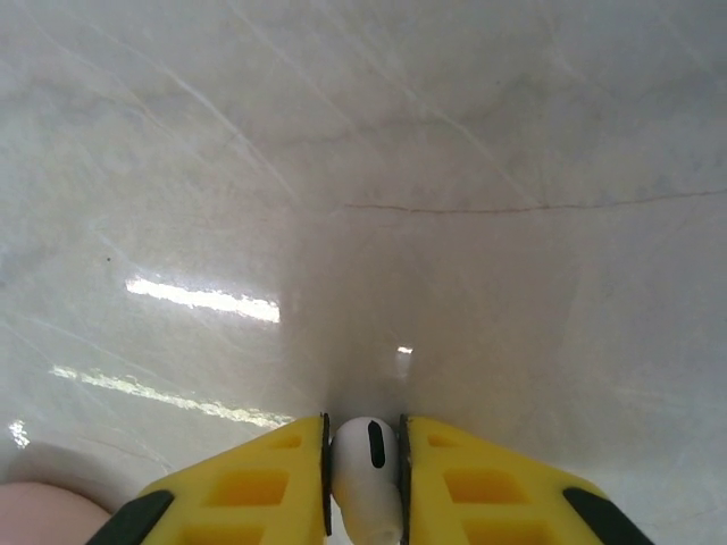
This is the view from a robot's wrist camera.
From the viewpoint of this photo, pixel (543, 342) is 79 mm away.
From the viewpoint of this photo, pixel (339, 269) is 79 mm away.
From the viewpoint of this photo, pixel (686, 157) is 62 mm away.
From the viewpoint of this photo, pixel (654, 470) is 88 mm away.
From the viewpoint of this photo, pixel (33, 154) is 78 mm away.
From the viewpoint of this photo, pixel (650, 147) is 62 mm away.
